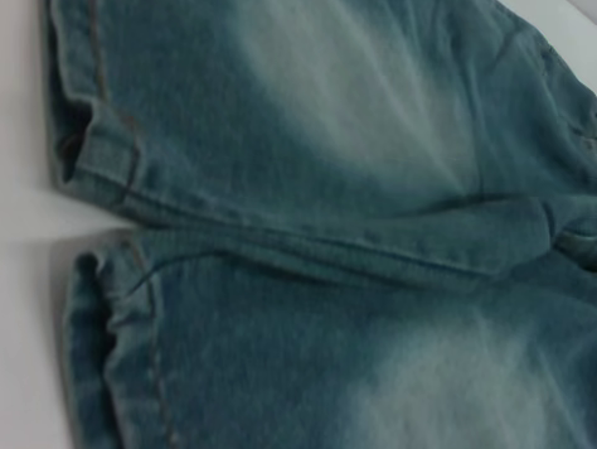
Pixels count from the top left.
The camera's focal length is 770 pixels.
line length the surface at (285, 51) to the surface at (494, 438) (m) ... 0.179
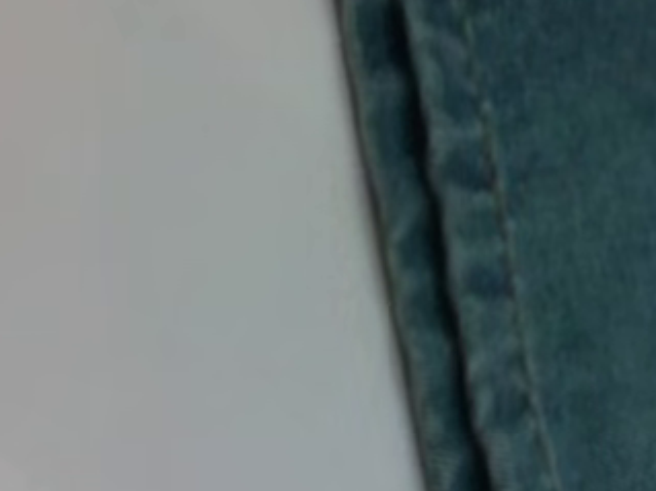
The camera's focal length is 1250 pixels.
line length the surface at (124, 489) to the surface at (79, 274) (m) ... 0.026
